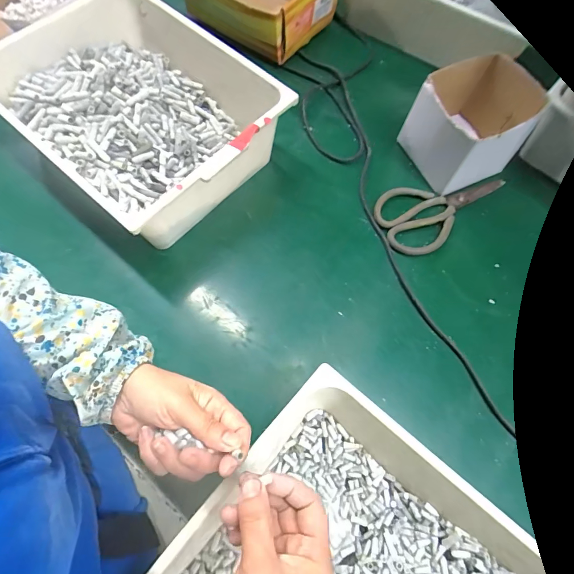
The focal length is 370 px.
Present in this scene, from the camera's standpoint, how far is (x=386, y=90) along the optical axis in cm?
65.7

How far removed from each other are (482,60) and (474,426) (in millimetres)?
485

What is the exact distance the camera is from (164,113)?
1.827 feet

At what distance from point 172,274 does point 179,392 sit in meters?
0.274

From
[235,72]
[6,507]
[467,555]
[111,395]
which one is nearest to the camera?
[6,507]

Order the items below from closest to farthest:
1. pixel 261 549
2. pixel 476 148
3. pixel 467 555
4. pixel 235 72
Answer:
1. pixel 261 549
2. pixel 467 555
3. pixel 476 148
4. pixel 235 72

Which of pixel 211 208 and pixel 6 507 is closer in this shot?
pixel 6 507

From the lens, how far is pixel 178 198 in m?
0.438

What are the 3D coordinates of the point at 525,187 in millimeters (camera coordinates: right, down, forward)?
(372, -155, 575)

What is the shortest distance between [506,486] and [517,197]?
0.406 metres

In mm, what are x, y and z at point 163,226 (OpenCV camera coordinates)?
(-158, -78, 473)

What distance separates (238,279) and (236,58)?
1.011 feet

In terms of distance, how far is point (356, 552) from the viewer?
37.8cm

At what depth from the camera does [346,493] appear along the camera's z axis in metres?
0.405

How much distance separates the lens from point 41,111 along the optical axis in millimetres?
508

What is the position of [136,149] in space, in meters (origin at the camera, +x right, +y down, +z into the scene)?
(-0.210, -0.192, 0.515)

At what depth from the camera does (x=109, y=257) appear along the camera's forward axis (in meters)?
0.525

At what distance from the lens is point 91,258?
0.524 m

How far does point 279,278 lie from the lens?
0.519m

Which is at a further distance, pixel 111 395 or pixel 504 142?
pixel 504 142

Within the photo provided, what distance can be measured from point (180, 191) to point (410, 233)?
324 mm

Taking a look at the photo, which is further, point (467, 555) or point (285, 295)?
point (285, 295)

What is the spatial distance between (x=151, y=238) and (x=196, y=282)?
8.4 cm
